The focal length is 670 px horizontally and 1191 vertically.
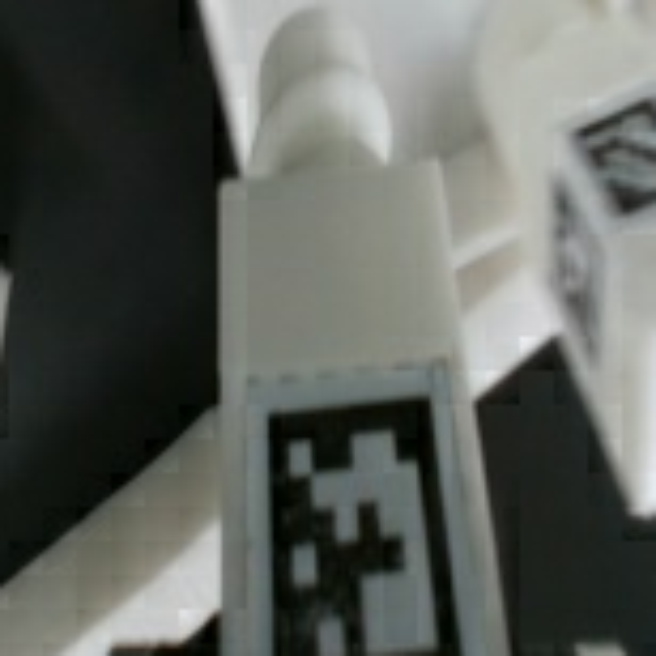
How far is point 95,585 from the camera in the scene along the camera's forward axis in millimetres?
224

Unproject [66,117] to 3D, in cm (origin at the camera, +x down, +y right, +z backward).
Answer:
(-3.3, -7.2, -18.5)

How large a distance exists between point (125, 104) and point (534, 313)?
0.124m

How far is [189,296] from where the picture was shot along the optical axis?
0.213m

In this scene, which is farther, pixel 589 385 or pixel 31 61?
pixel 31 61

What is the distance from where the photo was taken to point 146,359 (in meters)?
0.219

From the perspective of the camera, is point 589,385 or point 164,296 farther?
point 164,296

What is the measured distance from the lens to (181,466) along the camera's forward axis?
22.8cm

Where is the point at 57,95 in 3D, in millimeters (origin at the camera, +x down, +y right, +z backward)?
(-35, -73, -183)

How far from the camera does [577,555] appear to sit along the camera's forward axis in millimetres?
305

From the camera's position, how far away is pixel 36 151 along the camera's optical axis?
18.7 cm

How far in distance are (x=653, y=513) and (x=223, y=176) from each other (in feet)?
0.719

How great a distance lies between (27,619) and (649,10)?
0.222 metres

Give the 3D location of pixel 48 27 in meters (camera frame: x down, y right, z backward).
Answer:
(-0.044, -0.073, -0.176)

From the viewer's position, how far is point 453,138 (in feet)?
0.701

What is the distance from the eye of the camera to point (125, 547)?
225 mm

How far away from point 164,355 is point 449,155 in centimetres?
9.9

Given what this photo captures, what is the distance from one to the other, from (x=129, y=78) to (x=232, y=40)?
0.102 ft

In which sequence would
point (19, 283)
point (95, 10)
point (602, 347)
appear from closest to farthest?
1. point (602, 347)
2. point (95, 10)
3. point (19, 283)

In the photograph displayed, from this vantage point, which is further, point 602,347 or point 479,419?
point 479,419

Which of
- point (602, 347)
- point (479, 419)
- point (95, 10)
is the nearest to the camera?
point (602, 347)

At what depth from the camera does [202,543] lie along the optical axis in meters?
0.212

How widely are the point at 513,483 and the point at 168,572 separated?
14.4 centimetres
